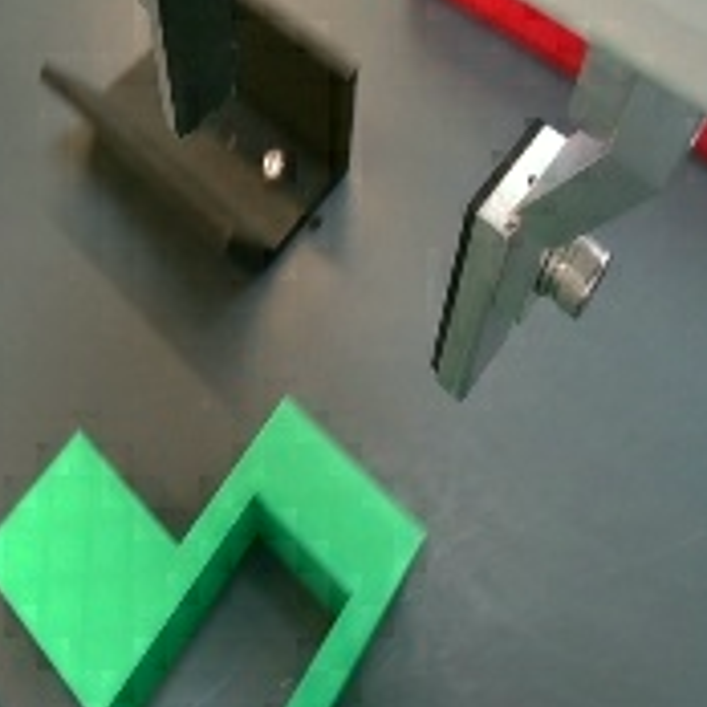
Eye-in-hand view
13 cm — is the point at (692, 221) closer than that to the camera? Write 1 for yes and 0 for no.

0

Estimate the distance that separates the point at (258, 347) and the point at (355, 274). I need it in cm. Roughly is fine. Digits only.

5

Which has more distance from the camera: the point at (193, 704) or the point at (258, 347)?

point at (258, 347)

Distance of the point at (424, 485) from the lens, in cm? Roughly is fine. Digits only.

25

